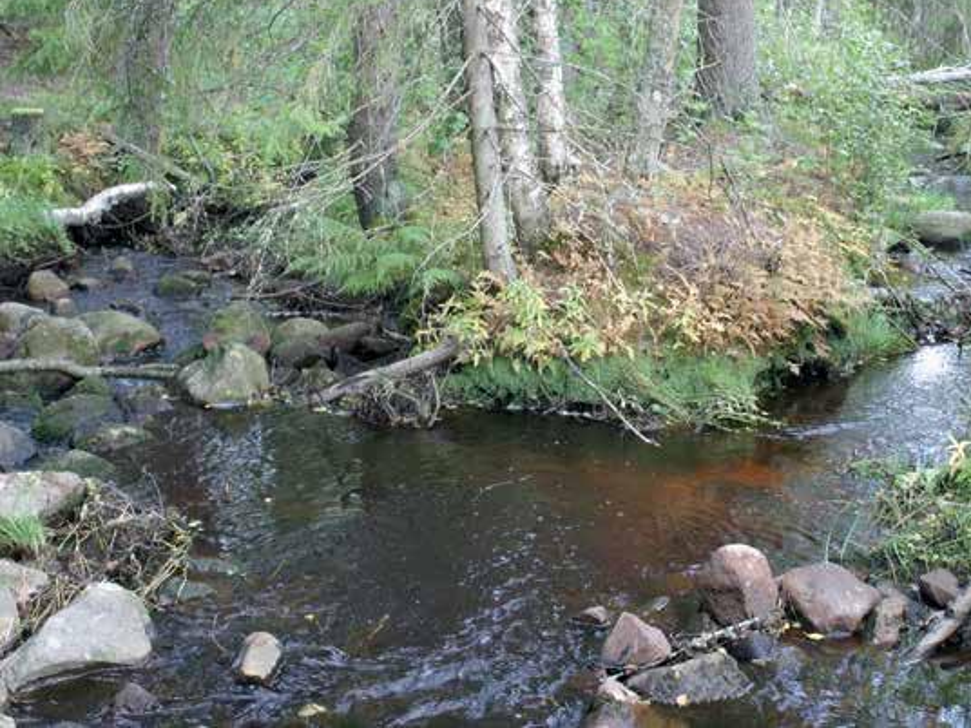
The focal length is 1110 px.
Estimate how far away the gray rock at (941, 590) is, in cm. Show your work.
Opposite edges: (917, 586), (960, 586)
True size: about 23.2 cm
Size in pixels = 960 - 917 = 43 px
Depth = focal length * true size / size in pixels = 1110 * 23.2 / 43 = 598.9 cm
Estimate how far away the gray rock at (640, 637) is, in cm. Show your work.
Opposite edges: (600, 649), (672, 649)
True size: about 35.3 cm
Size in pixels = 672 - 600 = 72 px
Depth = focal length * true size / size in pixels = 1110 * 35.3 / 72 = 544.2 cm
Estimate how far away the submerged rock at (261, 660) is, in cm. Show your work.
Opposite edges: (258, 631), (258, 682)
True size: about 25.5 cm
Size in pixels = 682 - 631 = 51 px
Depth = focal length * true size / size in pixels = 1110 * 25.5 / 51 = 555.0 cm
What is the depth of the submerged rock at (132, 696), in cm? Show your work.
Opposite edges: (113, 700), (158, 700)
True size: about 20.8 cm
Size in pixels = 158 - 113 = 45 px
Depth = focal length * true size / size in pixels = 1110 * 20.8 / 45 = 513.1 cm
